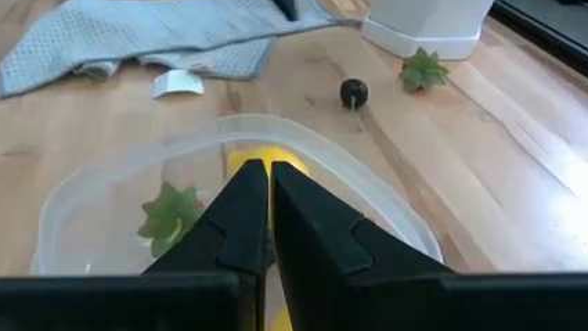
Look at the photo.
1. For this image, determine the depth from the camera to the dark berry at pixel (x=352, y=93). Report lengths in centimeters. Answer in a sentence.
From where the picture was taken, the dark berry at pixel (x=352, y=93) is about 38.7 cm away.
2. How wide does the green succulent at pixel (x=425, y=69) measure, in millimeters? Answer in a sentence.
To fit around the green succulent at pixel (x=425, y=69), the fingers should spread 37 mm.
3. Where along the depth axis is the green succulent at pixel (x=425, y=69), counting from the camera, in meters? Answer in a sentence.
The green succulent at pixel (x=425, y=69) lies at roughly 0.405 m from the camera.
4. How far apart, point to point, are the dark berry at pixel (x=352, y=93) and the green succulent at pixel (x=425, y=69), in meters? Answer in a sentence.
The vector from the dark berry at pixel (x=352, y=93) to the green succulent at pixel (x=425, y=69) has a length of 0.076 m.
